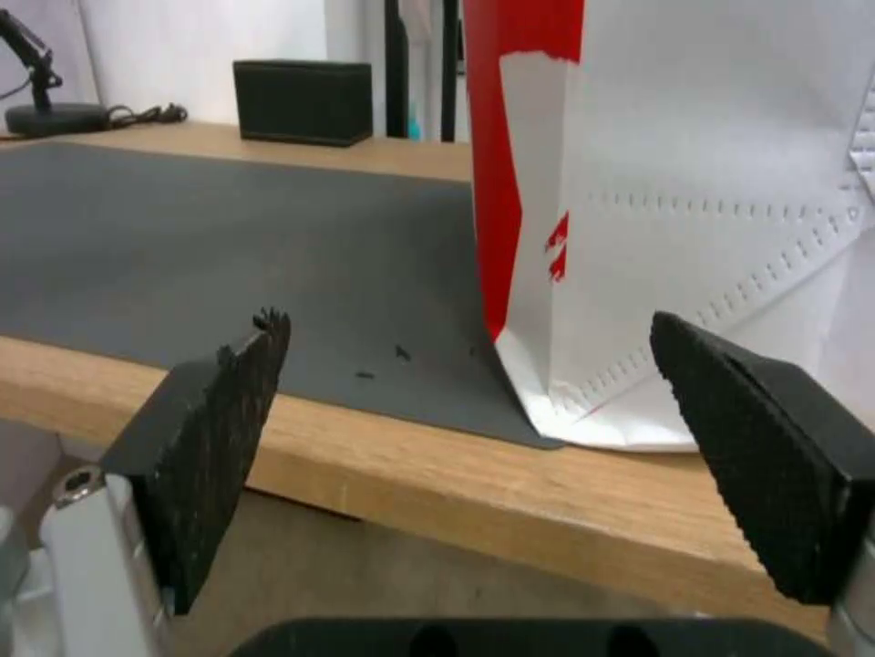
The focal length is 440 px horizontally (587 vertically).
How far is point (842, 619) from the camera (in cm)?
7.6
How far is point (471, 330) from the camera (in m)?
0.30
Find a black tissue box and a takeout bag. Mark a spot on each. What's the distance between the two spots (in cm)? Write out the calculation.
Black tissue box: pixel (290, 101), depth ≈ 72.6 cm
Takeout bag: pixel (675, 149), depth ≈ 18.3 cm
Offset across the image ≈ 41.2 cm
Depth offset = 72.6 - 18.3 = 54.3 cm
Straight-line distance = sqrt(offset across the image^2 + depth offset^2) = sqrt(41.2^2 + 54.3^2) = 68.2 cm
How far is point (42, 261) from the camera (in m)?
0.37
